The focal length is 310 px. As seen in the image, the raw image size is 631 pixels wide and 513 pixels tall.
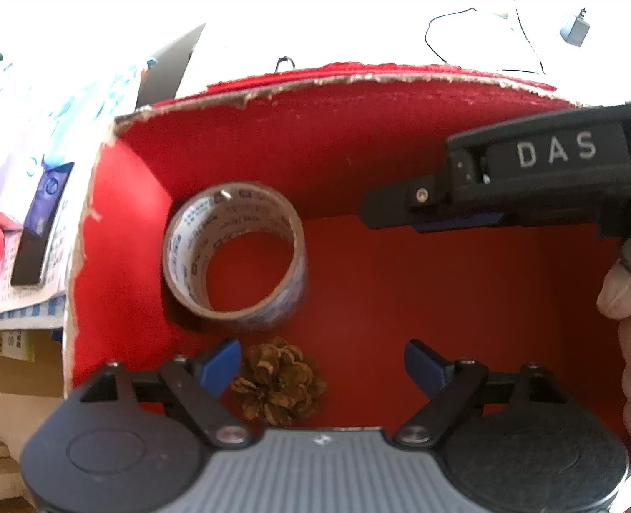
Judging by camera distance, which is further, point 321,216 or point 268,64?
point 268,64

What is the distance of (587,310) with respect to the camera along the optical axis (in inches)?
6.36

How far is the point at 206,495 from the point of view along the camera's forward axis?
1.55 inches

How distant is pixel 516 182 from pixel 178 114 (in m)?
0.144

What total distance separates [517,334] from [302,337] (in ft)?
0.554

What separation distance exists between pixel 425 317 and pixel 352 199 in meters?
0.101

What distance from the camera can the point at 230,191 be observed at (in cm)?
19.1

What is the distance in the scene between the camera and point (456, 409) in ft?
0.216

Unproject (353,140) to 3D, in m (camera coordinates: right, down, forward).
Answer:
(0.021, -0.065, 0.164)

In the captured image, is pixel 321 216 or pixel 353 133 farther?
pixel 321 216

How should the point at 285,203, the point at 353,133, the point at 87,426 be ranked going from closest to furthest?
the point at 87,426
the point at 353,133
the point at 285,203

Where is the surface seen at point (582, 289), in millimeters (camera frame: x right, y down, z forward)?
(201, 22, 168)

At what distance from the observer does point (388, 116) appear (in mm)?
146

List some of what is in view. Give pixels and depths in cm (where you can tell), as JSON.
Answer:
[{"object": "charger plug", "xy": [574, 30]}, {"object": "red cardboard box", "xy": [357, 127], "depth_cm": 15.4}, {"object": "brown pine cone", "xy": [278, 382]}]

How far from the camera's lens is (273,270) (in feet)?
0.753

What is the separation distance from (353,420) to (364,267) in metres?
0.111

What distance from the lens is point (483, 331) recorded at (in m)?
0.205

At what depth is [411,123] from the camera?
5.97 inches
